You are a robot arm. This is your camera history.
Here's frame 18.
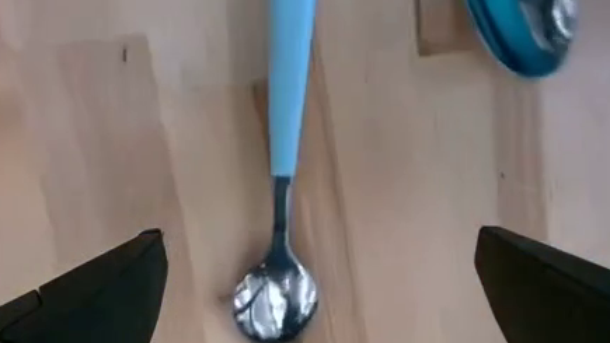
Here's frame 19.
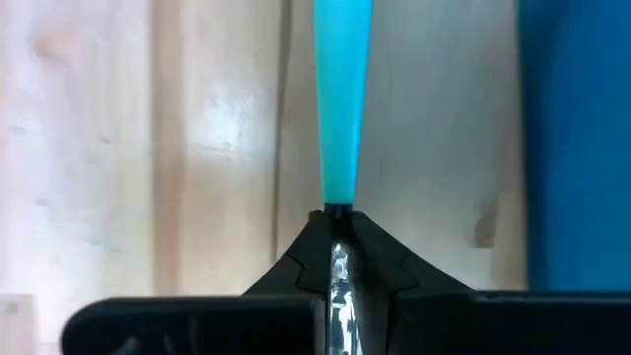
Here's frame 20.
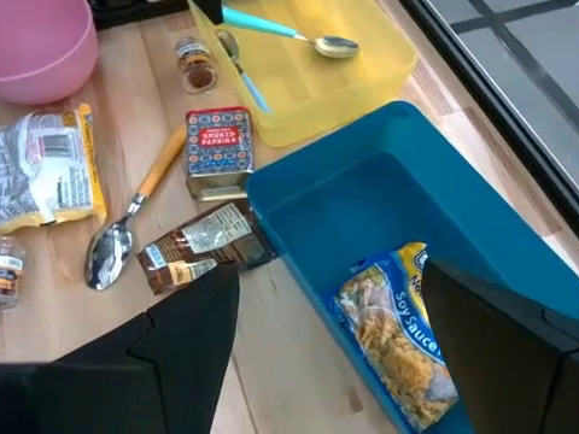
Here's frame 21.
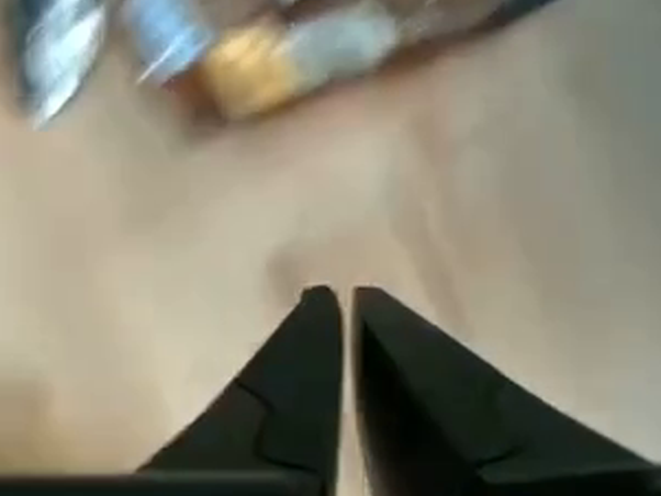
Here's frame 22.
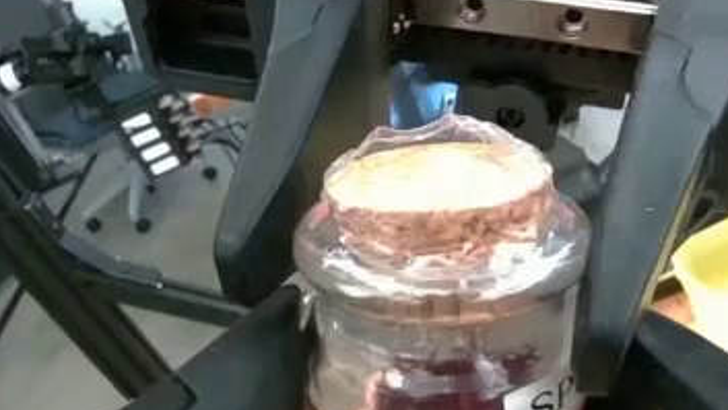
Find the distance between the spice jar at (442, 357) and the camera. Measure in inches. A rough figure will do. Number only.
3
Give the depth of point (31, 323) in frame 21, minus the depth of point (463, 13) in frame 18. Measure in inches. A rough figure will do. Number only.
3
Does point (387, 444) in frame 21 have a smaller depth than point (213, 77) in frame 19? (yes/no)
Yes
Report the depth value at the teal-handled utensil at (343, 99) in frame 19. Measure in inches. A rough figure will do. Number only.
4
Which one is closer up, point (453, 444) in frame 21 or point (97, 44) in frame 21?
point (453, 444) in frame 21
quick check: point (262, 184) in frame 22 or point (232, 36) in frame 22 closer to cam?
point (262, 184) in frame 22
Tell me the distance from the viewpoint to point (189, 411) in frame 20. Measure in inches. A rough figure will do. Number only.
3
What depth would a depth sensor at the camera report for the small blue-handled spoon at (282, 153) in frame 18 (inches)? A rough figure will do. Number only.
6
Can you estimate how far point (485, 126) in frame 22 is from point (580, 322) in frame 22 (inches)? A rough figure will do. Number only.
1
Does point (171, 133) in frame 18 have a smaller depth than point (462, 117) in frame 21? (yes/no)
Yes
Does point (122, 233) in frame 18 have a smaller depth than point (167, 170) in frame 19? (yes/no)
No
